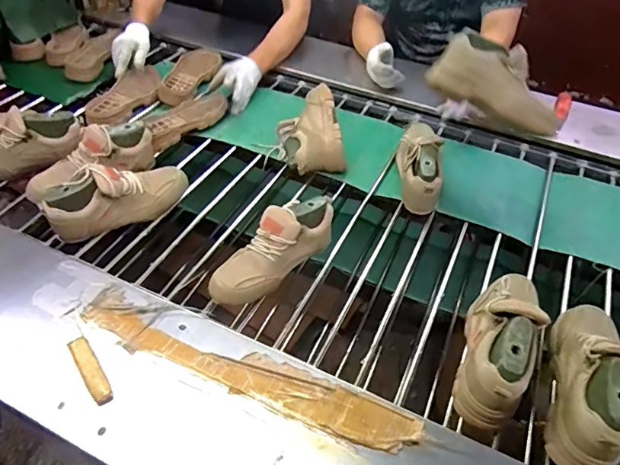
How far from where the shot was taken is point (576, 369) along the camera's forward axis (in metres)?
0.675

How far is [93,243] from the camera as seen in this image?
92.6cm

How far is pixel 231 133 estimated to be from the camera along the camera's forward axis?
1267mm

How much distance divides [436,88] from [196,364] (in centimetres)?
74.3

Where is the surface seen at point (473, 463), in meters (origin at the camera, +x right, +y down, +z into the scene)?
(0.212, 0.298, 0.595)

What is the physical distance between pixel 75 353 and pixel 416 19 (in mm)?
1482

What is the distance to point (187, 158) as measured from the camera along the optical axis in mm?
1173

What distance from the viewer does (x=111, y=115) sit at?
4.070ft

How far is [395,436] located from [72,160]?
829 mm

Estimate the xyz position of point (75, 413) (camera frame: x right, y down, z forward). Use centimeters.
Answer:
(-32.3, 24.9, 63.3)

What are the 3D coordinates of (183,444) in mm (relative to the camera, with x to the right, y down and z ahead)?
(-168, 283, 614)

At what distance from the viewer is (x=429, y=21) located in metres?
1.581

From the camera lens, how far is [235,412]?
0.640 meters

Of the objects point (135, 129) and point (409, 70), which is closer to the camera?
point (135, 129)

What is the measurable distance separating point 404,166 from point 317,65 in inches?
33.42

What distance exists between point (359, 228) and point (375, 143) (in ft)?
0.872

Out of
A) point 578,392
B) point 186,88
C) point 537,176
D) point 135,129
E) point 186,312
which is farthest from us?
point 186,88

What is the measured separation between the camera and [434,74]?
0.972m

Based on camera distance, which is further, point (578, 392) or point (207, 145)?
point (207, 145)

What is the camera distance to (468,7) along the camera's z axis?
4.748 feet

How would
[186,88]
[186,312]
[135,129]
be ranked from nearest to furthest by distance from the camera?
[186,312]
[135,129]
[186,88]

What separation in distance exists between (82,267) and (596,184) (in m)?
1.191
